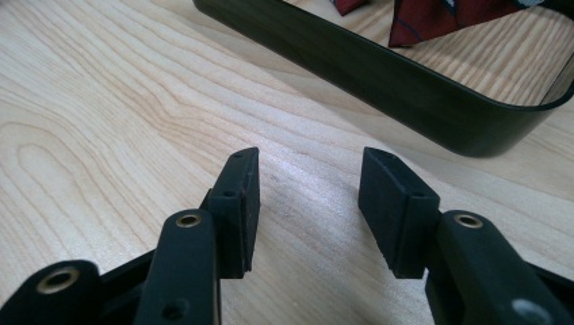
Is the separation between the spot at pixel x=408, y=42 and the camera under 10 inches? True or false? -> true
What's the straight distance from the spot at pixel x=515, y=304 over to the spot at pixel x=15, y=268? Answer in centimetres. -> 15.1 centimetres
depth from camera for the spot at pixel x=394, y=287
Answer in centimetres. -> 9.5 centimetres
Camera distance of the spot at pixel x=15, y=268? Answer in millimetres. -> 108 millimetres
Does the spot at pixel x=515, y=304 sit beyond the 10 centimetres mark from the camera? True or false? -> false
